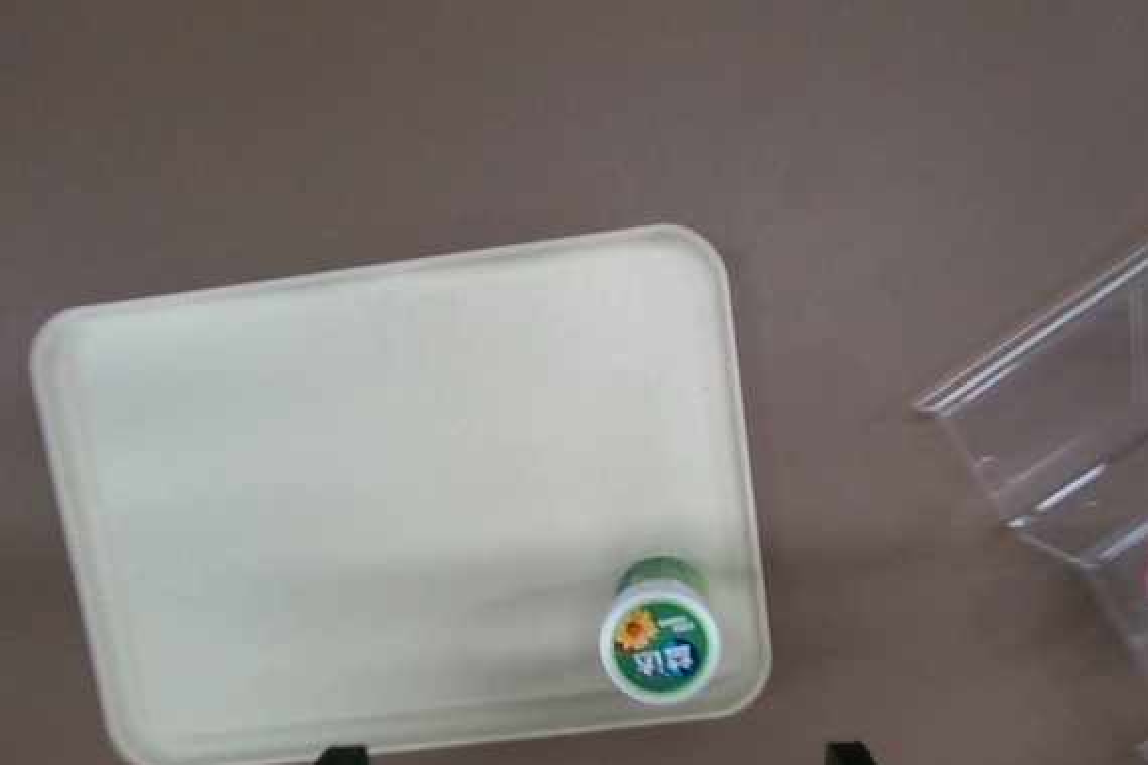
Pick the nearer of the green gum located at (661, 641) and the tray located at (403, 504).
(1) the green gum
(2) the tray
(1) the green gum
For my lab report, what is the width of the tray located at (403, 504)?
(1) 27.6 centimeters
(2) 14.6 centimeters
(1) 27.6 centimeters
Sanity check: how long is the tray located at (403, 504) really?
(1) 3.8 centimeters
(2) 18.1 centimeters
(3) 39.6 centimeters
(4) 8.3 centimeters
(3) 39.6 centimeters
